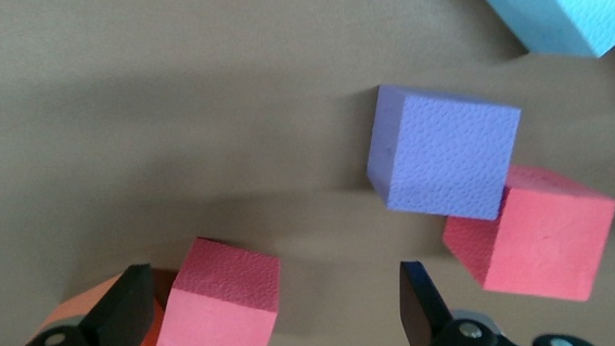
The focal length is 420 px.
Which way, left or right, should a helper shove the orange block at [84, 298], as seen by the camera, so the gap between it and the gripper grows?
Left.

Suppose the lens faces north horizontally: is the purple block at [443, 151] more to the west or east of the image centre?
East.

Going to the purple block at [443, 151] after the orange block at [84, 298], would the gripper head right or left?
Right.

